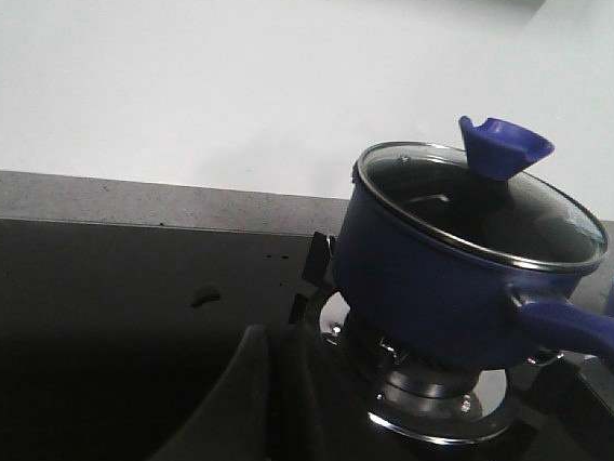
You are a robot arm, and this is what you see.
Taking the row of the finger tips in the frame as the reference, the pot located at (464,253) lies above it.
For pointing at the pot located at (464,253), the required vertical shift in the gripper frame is down.
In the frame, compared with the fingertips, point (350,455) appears lower.
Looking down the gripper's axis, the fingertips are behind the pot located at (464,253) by 16.6 cm.
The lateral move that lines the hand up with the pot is 10.3 cm to the right.
